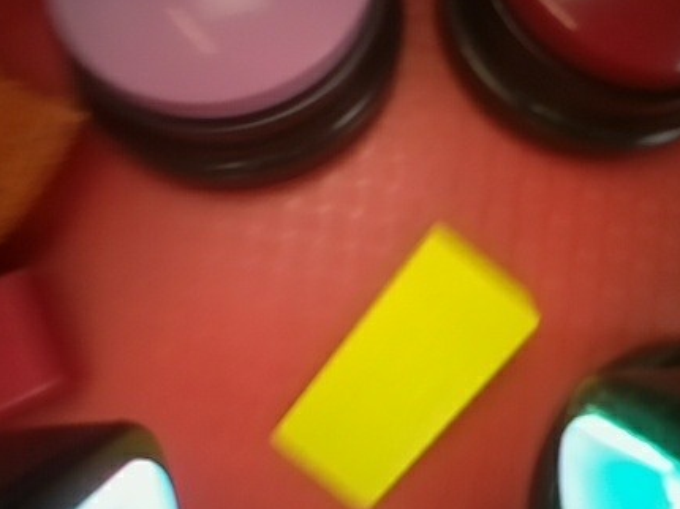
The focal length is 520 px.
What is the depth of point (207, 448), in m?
0.124
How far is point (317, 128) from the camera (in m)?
0.123
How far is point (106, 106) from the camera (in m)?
0.114
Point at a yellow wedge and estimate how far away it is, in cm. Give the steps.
Position in the image: (405, 362)
Edge pixels: (352, 331), (458, 414)
Apparent size = sqrt((458 - 352)^2 + (414 - 331)^2) = 135 px
Actual size ≈ 3.0 cm
Distance = focal length * actual size / apparent size = 520 * 3.0 / 135 = 11.6 cm
